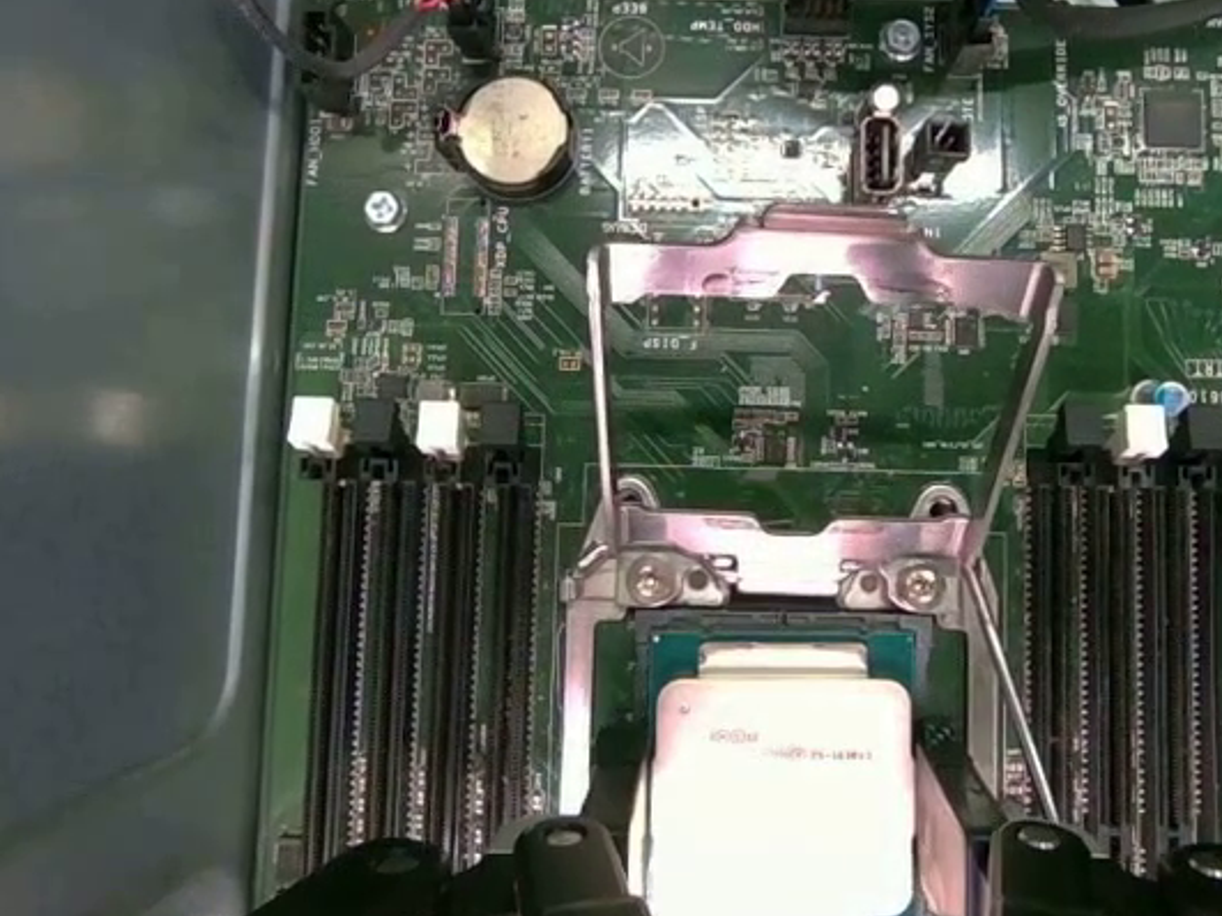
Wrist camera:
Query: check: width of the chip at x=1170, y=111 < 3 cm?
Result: Yep
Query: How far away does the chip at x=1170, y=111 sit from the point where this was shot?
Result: Around 171 mm
